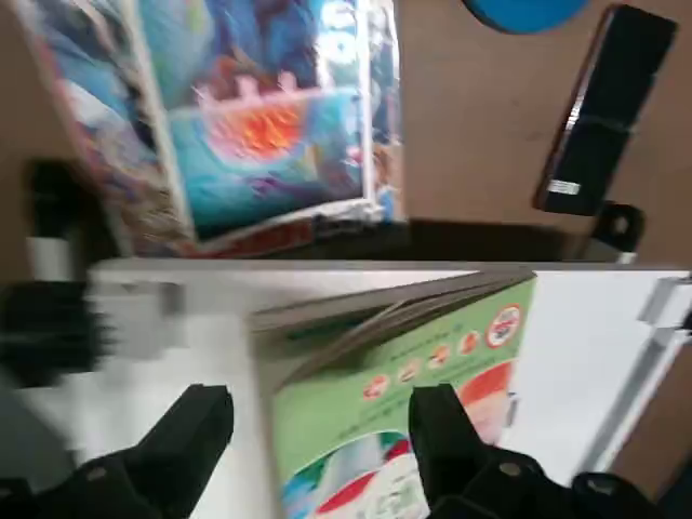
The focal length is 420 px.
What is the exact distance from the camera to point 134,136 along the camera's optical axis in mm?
259

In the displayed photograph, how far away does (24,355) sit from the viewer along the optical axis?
0.170 meters

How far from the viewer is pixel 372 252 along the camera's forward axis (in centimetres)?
34.9

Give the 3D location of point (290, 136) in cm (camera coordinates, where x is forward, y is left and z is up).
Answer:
(27.4, 3.9, 8.3)

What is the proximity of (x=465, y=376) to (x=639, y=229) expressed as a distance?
10.59 inches

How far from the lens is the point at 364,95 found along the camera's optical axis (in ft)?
0.943

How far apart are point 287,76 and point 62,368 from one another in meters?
0.198

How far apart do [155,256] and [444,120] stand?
0.239 metres

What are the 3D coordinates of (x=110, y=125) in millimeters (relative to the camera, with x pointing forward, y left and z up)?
(253, 146, 84)

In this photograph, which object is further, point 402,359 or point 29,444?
point 29,444

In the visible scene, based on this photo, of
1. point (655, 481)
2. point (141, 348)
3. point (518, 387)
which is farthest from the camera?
point (655, 481)

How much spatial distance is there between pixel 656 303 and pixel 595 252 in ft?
0.400

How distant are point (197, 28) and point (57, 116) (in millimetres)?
105

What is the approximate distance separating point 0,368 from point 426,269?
0.197m

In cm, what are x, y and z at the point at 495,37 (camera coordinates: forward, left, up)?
(30.7, -10.8, 16.8)

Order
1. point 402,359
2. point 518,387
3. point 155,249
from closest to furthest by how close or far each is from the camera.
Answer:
point 402,359
point 155,249
point 518,387

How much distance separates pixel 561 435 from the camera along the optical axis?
14.33 inches

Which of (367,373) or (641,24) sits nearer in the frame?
(367,373)

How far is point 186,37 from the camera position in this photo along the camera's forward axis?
0.218 metres

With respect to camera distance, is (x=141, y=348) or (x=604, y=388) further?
(x=604, y=388)

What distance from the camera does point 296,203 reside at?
0.980 ft

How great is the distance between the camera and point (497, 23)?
0.294 meters

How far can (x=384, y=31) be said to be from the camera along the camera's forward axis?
0.276m
